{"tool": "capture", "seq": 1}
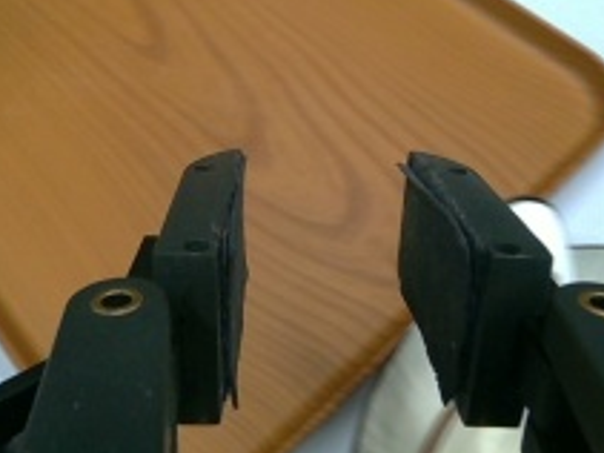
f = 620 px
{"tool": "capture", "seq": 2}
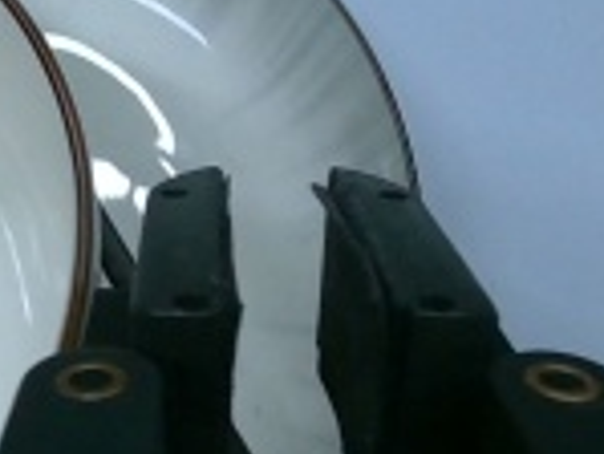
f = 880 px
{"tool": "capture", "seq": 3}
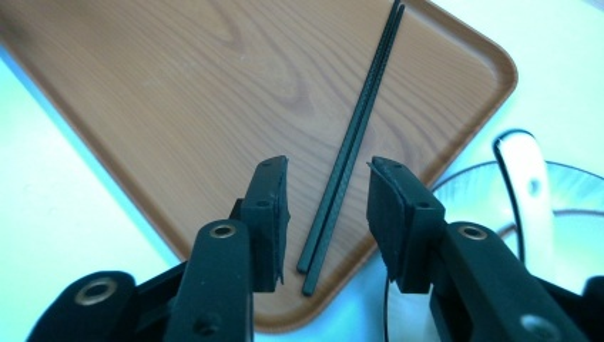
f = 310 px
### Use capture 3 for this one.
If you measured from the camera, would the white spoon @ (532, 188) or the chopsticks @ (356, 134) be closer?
The white spoon

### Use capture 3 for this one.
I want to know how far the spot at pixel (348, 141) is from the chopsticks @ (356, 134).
0.008m

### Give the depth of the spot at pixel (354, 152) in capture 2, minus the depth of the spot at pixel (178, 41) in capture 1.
-0.118m

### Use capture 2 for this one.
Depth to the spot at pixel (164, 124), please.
0.180m

